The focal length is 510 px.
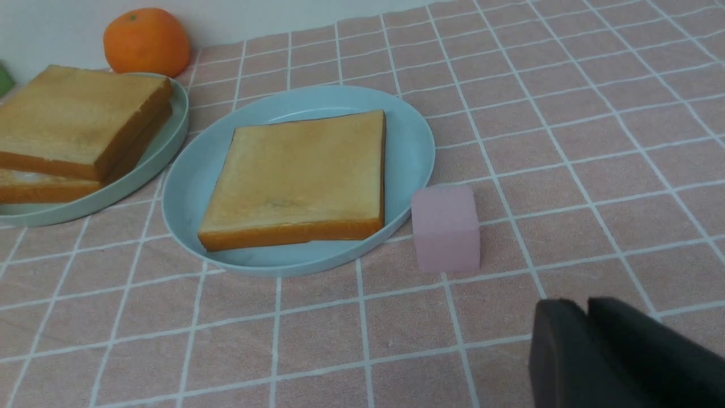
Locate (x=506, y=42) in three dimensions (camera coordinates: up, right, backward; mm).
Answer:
(154, 120, -464)

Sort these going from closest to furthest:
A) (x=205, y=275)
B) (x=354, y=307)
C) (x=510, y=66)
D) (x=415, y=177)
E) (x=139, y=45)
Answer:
1. (x=354, y=307)
2. (x=205, y=275)
3. (x=415, y=177)
4. (x=510, y=66)
5. (x=139, y=45)

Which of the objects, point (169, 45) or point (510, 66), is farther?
point (169, 45)

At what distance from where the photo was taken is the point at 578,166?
0.34 metres

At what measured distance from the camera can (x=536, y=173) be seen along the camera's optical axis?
0.34m

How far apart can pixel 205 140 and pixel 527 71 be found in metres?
0.27

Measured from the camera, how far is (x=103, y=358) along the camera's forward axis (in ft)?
0.94

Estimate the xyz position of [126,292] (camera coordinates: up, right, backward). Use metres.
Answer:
(-0.049, -0.152, -0.318)

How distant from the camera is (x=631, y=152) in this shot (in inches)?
13.29

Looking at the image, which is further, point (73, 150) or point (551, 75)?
point (551, 75)

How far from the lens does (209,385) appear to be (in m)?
0.26

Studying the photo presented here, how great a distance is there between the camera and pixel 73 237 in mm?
362

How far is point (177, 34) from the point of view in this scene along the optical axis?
510 mm

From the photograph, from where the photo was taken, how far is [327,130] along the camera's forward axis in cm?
37.9

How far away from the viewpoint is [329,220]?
1.019ft

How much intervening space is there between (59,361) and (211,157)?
0.17 m

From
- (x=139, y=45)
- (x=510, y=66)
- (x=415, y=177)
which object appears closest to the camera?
(x=415, y=177)

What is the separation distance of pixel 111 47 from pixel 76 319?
0.29m

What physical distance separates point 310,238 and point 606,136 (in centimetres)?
21.3

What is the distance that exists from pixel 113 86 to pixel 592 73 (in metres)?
0.39

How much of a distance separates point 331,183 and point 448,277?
10.0 centimetres

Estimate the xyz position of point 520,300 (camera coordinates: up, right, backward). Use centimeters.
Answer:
(-4.6, 7.7, -27.1)

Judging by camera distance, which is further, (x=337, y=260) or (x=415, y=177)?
(x=415, y=177)
